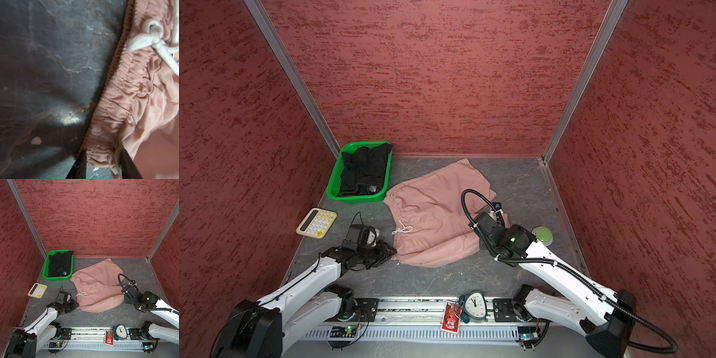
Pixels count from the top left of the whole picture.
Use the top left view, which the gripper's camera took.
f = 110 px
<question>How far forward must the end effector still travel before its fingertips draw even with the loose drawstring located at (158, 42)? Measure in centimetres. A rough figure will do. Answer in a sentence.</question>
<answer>The approach depth from the fingertips to the loose drawstring located at (158, 42) is about 4 cm.</answer>
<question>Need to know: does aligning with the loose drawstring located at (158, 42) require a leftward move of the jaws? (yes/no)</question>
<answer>no</answer>
